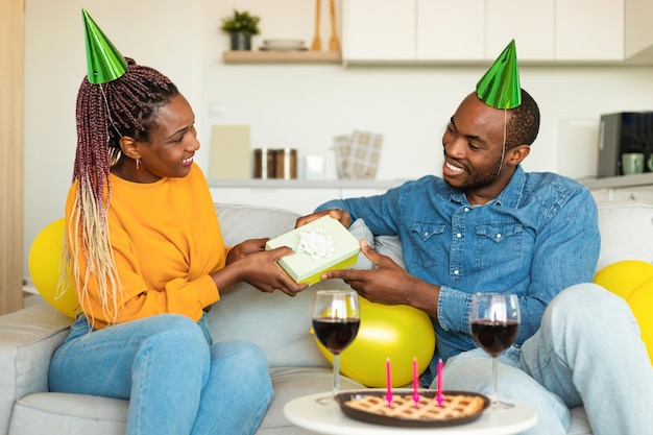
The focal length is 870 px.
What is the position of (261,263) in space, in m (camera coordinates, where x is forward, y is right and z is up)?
(2.18, -0.16, -0.12)

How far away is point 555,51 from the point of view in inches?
204

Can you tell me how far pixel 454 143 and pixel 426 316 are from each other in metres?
0.48

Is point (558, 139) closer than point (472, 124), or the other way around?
point (472, 124)

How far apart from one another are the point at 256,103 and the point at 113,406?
373cm

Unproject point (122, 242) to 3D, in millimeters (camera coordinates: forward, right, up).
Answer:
(2131, -501, -61)

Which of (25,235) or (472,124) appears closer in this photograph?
(472,124)

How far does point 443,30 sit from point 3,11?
99.7 inches

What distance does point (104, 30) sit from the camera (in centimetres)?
522

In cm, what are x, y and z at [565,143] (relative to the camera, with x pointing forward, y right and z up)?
(548, 151, 47)

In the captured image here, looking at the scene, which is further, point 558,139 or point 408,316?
point 558,139

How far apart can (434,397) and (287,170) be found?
12.6 feet

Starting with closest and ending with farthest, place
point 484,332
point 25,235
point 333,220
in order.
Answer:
1. point 484,332
2. point 333,220
3. point 25,235

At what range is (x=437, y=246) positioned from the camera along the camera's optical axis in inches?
95.1

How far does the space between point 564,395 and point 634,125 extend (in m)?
3.29

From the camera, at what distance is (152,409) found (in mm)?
1789

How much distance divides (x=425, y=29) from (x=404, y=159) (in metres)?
0.83

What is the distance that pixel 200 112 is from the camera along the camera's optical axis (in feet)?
17.9

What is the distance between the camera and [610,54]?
518cm

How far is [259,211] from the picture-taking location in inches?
105

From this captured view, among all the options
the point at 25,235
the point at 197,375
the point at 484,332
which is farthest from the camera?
the point at 25,235

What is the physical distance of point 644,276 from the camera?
2240 millimetres

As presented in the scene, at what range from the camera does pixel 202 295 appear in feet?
7.06
